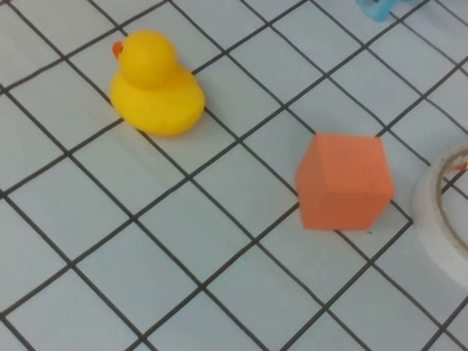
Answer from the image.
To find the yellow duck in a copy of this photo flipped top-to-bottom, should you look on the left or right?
left

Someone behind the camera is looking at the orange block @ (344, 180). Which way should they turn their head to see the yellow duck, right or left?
left

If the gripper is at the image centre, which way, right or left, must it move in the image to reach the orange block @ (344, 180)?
right

